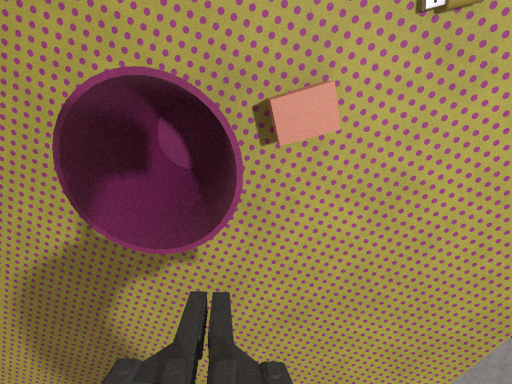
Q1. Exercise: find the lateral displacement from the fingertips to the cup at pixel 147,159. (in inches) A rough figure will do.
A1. Left 2 inches

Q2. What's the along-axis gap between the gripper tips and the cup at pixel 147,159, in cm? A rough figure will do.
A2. 11 centimetres

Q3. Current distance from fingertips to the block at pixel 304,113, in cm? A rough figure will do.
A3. 14 centimetres

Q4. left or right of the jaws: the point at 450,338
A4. Right

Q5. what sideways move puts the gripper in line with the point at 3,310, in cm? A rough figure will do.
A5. Left 27 centimetres

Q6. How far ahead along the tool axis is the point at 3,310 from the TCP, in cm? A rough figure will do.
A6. 15 centimetres

